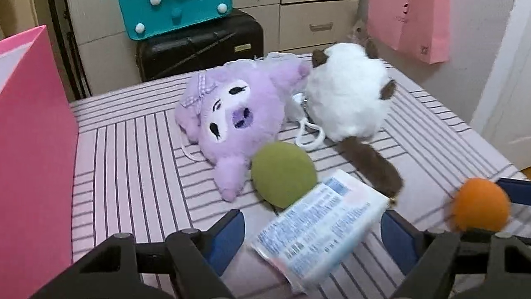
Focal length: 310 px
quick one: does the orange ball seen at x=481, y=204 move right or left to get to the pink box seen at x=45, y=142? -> Left
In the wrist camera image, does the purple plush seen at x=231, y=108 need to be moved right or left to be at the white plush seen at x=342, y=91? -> Right
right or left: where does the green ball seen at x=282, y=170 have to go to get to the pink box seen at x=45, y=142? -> Left
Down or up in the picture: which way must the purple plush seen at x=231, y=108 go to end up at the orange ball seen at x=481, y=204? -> Down
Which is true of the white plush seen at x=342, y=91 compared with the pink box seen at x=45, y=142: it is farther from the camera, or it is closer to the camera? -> Farther
